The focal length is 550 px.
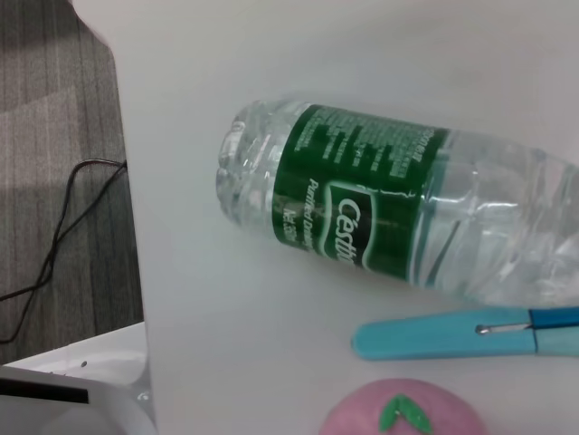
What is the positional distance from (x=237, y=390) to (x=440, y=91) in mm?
164

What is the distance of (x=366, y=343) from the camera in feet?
0.733

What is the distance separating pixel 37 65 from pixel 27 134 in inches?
8.42

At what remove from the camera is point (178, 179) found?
0.280m

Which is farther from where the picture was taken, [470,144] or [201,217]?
[201,217]

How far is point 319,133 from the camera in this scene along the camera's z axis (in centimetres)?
20.1

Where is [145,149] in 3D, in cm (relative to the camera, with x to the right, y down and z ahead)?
(-8.0, -3.7, 29.3)

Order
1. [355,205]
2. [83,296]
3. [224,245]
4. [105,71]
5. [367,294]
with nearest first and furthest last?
[355,205] → [367,294] → [224,245] → [83,296] → [105,71]

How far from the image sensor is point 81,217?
1.286 meters

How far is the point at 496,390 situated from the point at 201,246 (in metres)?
0.143

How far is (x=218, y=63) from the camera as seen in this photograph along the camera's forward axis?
0.986 ft

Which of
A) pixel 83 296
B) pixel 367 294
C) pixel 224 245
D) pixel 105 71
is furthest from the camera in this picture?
pixel 105 71

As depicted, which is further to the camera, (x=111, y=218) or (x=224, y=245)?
(x=111, y=218)

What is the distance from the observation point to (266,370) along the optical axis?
23.4 cm

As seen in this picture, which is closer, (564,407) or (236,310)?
(564,407)

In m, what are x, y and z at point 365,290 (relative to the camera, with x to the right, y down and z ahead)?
(0.030, 0.031, 0.235)

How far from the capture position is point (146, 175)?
11.29 inches

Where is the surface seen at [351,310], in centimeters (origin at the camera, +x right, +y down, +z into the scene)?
(2.4, 3.9, 23.3)

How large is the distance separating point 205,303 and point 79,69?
1.384 metres

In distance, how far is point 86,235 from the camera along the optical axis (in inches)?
49.79

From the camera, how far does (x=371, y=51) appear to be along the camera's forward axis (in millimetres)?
278

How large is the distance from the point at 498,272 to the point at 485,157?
0.039 m
